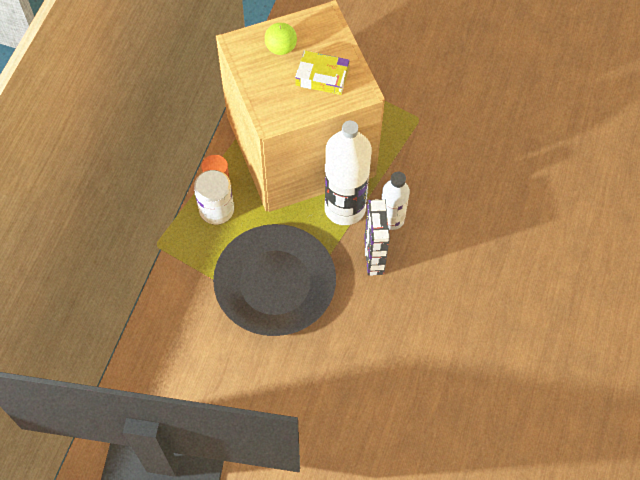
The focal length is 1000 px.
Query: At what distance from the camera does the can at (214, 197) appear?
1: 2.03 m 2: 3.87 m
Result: 1
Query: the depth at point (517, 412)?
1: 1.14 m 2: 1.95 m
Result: 2
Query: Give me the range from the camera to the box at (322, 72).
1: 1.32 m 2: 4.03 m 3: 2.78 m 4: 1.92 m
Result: 4
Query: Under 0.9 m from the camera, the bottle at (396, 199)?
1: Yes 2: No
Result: 2
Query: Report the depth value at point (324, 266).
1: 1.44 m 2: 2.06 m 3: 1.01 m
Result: 2
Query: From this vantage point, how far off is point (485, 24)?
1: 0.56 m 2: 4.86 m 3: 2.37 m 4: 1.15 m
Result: 3
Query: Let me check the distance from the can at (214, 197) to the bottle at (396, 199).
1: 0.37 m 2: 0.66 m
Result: 1
